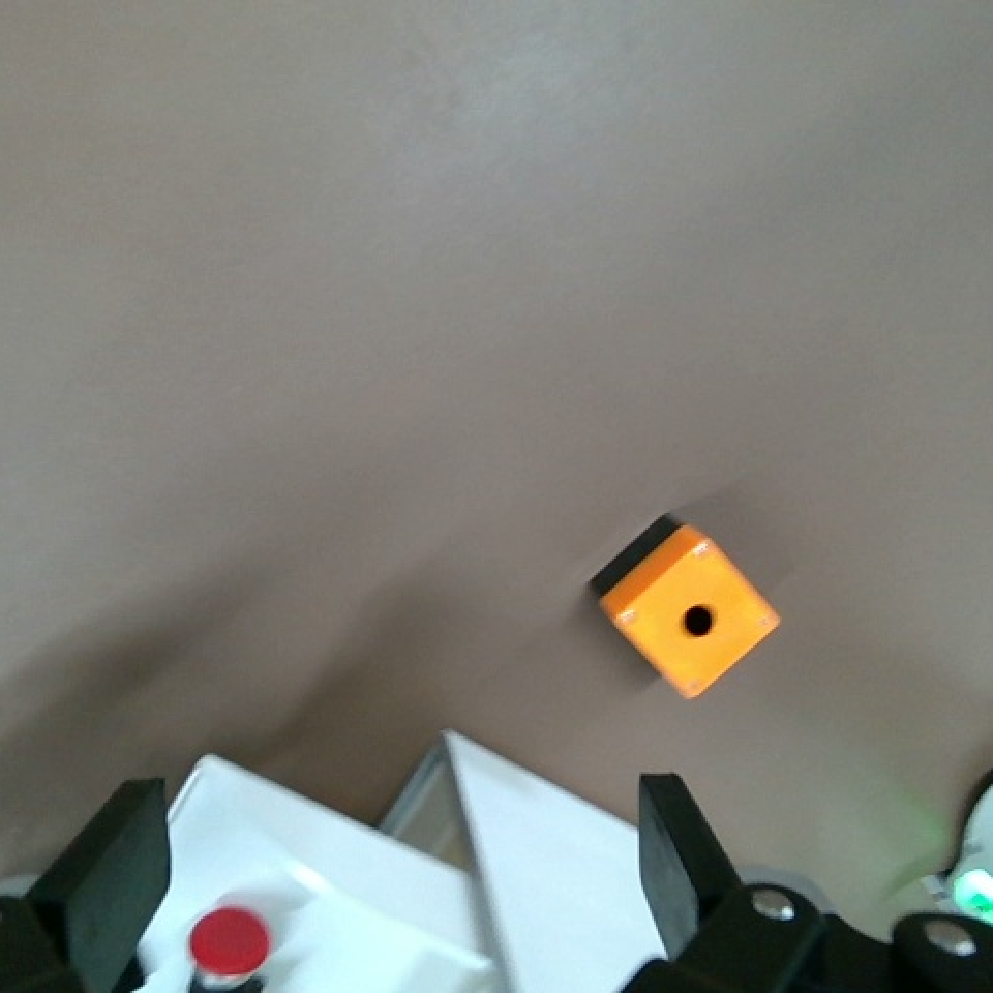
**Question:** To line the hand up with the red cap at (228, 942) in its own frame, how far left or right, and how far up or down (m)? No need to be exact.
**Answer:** left by 0.10 m and down by 0.19 m

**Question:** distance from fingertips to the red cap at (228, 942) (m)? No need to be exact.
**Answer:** 0.31 m

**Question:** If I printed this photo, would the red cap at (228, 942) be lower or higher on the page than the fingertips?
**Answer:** lower

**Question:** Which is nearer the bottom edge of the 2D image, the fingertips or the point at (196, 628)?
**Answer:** the fingertips

